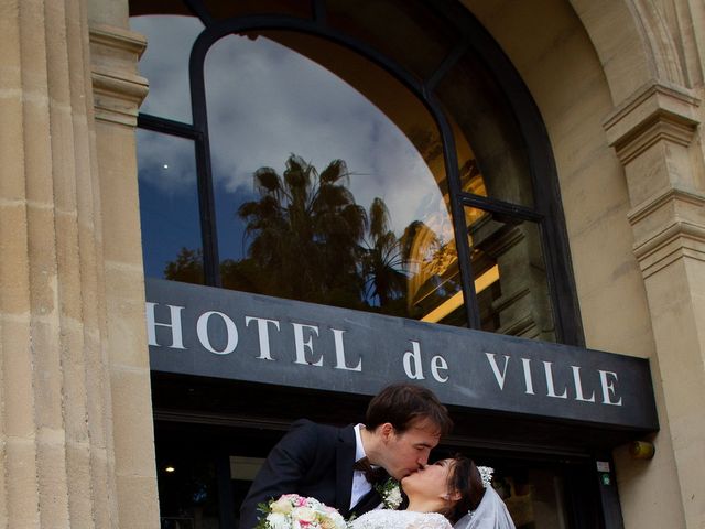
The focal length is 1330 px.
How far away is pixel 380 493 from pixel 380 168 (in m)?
4.57

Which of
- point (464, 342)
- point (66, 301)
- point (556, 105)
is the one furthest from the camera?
point (556, 105)

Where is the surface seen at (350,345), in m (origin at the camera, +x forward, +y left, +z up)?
(8.54, 0.01, -0.52)

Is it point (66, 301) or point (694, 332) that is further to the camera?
point (694, 332)

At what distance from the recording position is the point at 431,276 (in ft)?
33.7

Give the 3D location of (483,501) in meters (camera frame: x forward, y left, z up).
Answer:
(6.41, -0.63, -1.14)

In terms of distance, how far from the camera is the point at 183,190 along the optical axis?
928 cm

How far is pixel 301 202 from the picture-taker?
989 cm

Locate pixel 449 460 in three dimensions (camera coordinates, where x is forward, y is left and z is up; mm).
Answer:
(6406, -469, -940)

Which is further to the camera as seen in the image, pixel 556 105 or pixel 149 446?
pixel 556 105

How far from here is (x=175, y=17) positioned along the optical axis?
9.90 m

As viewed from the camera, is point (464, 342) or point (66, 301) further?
point (464, 342)

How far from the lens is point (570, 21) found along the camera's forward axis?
11.2 m

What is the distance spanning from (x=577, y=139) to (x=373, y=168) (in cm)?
183

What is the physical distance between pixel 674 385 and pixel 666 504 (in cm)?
87

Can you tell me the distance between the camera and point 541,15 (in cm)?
1136

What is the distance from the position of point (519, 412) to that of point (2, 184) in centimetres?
450

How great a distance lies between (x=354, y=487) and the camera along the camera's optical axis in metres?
6.44

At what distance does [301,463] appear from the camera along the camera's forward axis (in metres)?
6.19

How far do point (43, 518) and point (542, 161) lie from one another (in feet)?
22.9

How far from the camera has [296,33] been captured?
10.6m

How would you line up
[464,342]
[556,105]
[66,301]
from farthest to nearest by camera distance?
[556,105], [464,342], [66,301]

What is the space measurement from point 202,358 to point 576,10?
16.3 feet
